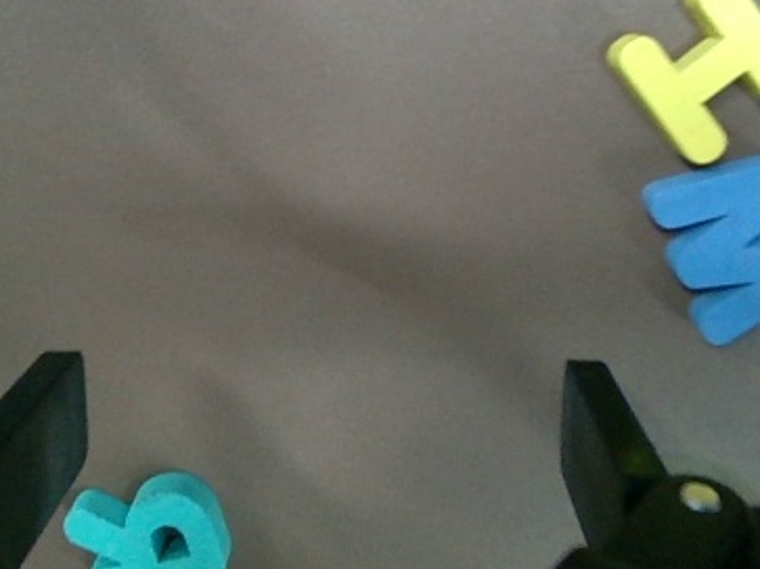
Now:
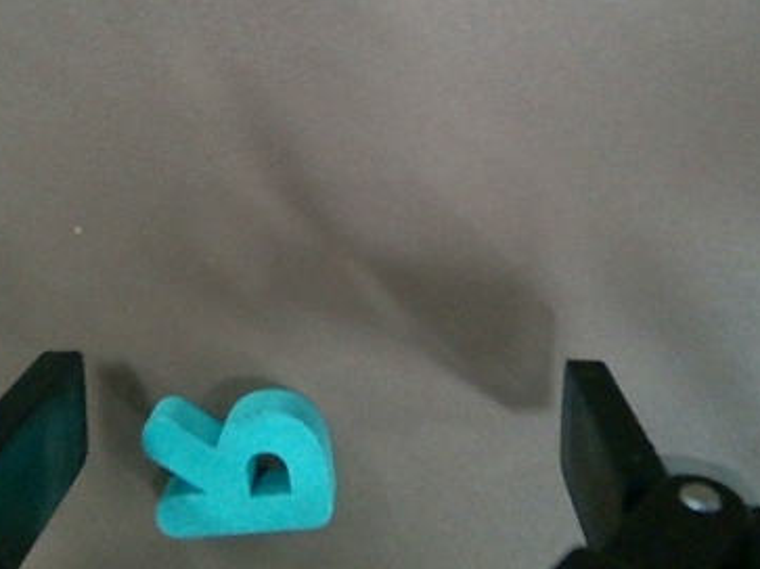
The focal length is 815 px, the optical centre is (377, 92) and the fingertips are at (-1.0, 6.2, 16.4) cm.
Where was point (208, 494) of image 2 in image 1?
[123, 565]
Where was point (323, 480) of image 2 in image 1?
[215, 545]
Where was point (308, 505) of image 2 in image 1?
[205, 565]
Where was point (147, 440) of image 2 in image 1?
[68, 528]
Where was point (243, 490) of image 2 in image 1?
[152, 558]
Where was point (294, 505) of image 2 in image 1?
[194, 566]
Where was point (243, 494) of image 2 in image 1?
[153, 562]
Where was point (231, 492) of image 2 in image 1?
[143, 561]
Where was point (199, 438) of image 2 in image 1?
[110, 521]
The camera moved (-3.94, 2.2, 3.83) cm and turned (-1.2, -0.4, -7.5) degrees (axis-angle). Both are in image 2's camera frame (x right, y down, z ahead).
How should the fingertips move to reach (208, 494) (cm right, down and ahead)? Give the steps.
In image 1: (123, 565)
Lens distortion: small
Corrected for the turn = (123, 565) rotated by (1.2, 0.4, 7.5) degrees = (74, 505)
Disparity in x = 74 - 208 = -134 px
Pixels from centre = 74 - 377 = -303 px
Depth = (focal length · move right - pixels from centre · move ahead) / disparity = (815 · (-3.94) - (-303) · 3.83) / (-134) = (-3211.1 - (-1160.49)) / (-134) = -2050.61 / (-134) = 15.3 cm
Right of the camera = (x - centre x) · depth / focal length = (208 - 377) · 15.3 / 815 = -3.2 cm
Down from the camera = (y - centre y) · depth / focal length = (494 - 92) · 15.3 / 815 = 7.5 cm
From the fingertips = (right, down, depth) - fingertips = (-3.2, 7.5, 15.3) - (-1.0, 6.2, 16.4) = (-2.2, 1.3, -1.1) cm
Would closing now pinch that exact spot? maybe
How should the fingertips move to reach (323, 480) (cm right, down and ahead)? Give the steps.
In image 1: (215, 545)
Lens distortion: small
Corrected for the turn = (215, 545) rotated by (1.2, 0.4, 7.5) degrees = (167, 498)
Disparity in x = 167 - 323 = -156 px
Pixels from centre = 167 - 377 = -210 px
Depth = (focal length · move right - pixels from centre · move ahead) / disparity = (815 · (-3.94) - (-210) · 3.83) / (-156) = (-3211.1 - (-804.3)) / (-156) = -2406.8 / (-156) = 15.4 cm
Right of the camera = (x - centre x) · depth / focal length = (323 - 377) · 15.4 / 815 = -1.0 cm
Down from the camera = (y - centre y) · depth / focal length = (480 - 92) · 15.4 / 815 = 7.3 cm
From the fingertips = (right, down, depth) - fingertips = (-1.0, 7.3, 15.4) - (-1.0, 6.2, 16.4) = (0.0, 1.1, -1.0) cm
Would closing now pinch that exact spot? maybe
